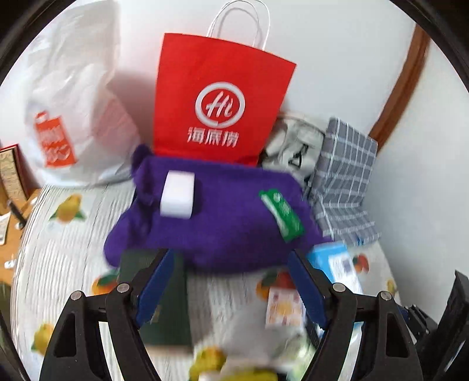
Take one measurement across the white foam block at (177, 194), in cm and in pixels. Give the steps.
Physical span ≈ 5.0 cm
Endpoints: (162, 192), (193, 196)
Span in pixels = √((193 - 162)² + (196 - 192)²) = 31 px
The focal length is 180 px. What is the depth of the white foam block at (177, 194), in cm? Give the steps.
Depth = focal length × physical span / span in pixels = 180 × 5.0 / 31 = 29.0 cm
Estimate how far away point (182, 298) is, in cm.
16.3
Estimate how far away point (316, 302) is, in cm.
6.8
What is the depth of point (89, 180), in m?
0.25
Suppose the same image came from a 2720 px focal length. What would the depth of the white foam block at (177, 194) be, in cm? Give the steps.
Depth = focal length × physical span / span in pixels = 2720 × 5.0 / 31 = 438.7 cm
